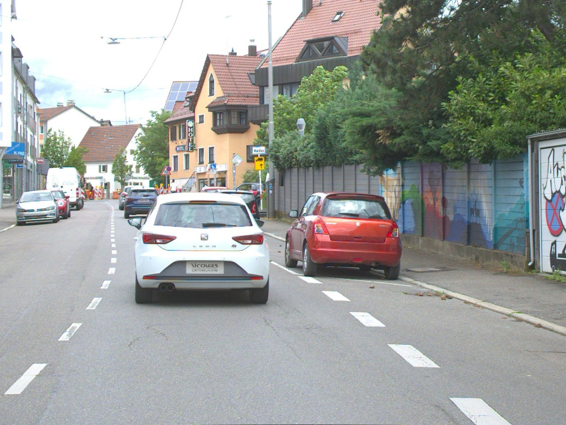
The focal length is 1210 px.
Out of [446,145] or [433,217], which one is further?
[433,217]

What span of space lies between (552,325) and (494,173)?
32.6 ft

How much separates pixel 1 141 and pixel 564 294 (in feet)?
197

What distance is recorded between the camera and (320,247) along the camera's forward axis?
20.9 meters

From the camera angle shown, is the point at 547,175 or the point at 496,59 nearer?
the point at 547,175

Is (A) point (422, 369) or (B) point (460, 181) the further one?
(B) point (460, 181)

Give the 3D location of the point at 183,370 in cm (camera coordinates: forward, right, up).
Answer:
(1022, -84, -132)

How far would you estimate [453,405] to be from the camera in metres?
8.91

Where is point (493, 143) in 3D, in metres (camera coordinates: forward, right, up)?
(21.72, 3.77, 1.23)

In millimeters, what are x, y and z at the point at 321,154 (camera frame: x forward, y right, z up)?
(41667, 1333, 1985)

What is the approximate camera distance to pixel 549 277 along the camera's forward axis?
2027cm

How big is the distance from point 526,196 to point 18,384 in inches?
557

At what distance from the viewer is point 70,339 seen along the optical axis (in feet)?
40.2

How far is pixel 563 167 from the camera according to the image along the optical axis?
66.3 feet

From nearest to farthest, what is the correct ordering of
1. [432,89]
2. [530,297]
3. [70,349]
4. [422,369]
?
[422,369]
[70,349]
[530,297]
[432,89]

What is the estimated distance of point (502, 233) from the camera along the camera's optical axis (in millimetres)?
23155

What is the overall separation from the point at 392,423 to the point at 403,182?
23287mm

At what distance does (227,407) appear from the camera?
28.0ft

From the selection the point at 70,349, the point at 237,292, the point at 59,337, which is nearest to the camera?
the point at 70,349

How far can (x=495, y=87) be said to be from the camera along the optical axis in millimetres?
22378

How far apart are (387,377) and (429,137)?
47.6 ft

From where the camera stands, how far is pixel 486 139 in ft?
71.4

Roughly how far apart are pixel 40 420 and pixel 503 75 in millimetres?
16025
